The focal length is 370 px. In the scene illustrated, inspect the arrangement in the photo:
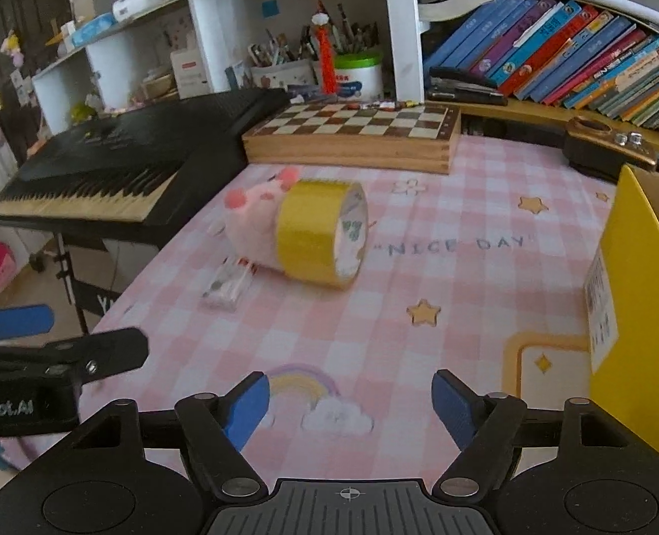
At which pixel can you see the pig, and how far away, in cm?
(255,222), 29.4 cm

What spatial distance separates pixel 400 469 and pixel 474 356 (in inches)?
3.73

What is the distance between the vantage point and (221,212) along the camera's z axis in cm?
43.9

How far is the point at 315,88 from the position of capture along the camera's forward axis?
0.711 metres

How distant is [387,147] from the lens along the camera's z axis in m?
0.435

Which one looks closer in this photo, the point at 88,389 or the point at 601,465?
the point at 601,465

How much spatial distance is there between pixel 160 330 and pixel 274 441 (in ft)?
0.510

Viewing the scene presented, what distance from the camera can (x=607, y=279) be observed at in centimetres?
20.8

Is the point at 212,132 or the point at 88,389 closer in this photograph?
the point at 88,389

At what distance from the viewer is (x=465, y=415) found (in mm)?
96

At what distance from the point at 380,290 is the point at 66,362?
0.239 m

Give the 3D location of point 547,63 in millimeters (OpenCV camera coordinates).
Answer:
(338, -333, 456)

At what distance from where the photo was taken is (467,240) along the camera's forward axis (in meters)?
0.334

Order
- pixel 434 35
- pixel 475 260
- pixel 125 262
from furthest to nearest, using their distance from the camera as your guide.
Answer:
pixel 125 262
pixel 434 35
pixel 475 260

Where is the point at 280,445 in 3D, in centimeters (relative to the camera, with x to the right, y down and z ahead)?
(-3.2, 11.0, 21.3)

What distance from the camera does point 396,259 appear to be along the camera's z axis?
0.327 meters

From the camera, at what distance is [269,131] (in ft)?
1.638

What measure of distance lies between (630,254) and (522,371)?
0.352 ft
